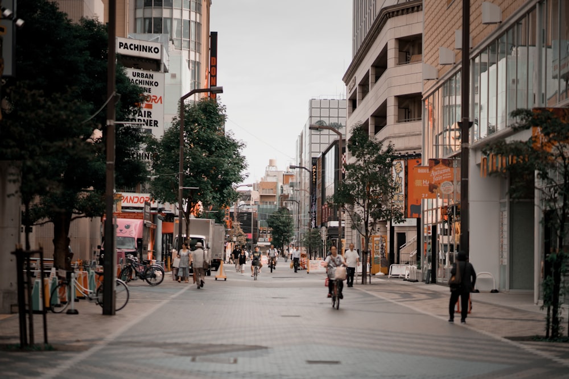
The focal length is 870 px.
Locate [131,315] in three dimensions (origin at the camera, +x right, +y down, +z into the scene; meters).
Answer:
(-3.45, 2.84, 19.62)

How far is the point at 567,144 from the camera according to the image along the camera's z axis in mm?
17172

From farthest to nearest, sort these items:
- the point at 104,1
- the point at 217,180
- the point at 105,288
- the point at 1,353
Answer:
the point at 104,1 → the point at 217,180 → the point at 105,288 → the point at 1,353

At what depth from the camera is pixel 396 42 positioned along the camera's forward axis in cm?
6066

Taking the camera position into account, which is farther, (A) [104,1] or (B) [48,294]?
(A) [104,1]

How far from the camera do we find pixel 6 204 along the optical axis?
1917 cm

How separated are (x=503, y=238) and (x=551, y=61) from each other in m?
10.0

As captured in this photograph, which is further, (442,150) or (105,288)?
(442,150)

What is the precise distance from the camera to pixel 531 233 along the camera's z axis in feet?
106

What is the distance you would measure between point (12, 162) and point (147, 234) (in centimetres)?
3917

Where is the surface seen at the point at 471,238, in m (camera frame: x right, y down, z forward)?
(7.26, 1.89, 33.75)

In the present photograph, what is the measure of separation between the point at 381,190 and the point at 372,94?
91.1ft

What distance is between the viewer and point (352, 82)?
259 ft

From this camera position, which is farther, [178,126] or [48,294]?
[178,126]

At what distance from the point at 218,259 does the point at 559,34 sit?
37.6 metres

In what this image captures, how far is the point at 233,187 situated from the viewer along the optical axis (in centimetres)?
5494

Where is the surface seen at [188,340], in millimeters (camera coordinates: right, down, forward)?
(-1617, 2553, 14703)

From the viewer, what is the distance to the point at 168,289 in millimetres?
32812

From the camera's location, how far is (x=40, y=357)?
11977 millimetres

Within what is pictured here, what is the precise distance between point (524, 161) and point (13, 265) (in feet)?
36.6

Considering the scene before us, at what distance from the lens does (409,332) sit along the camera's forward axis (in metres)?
16.7

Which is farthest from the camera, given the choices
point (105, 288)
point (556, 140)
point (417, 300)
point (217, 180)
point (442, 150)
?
point (217, 180)

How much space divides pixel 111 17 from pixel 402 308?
35.0 ft
